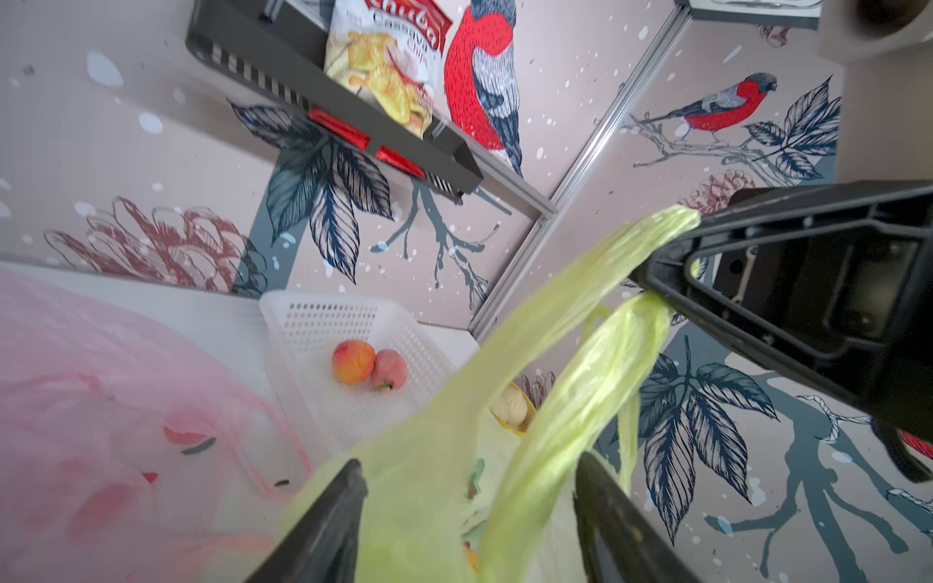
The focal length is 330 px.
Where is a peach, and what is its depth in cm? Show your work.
Position in the image: (354, 355)
Edge pixels: (332, 362), (374, 362)
Span in the image = 374 - 332 = 42 px
True span ≈ 6.4 cm
Distance from the camera = focal length · true span / span in the image = 330 · 6.4 / 42 = 50.3 cm
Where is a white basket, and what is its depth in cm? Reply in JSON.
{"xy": [332, 318], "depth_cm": 54.2}
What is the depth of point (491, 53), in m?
0.634
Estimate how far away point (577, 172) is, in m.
0.896
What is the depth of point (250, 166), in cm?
52.9
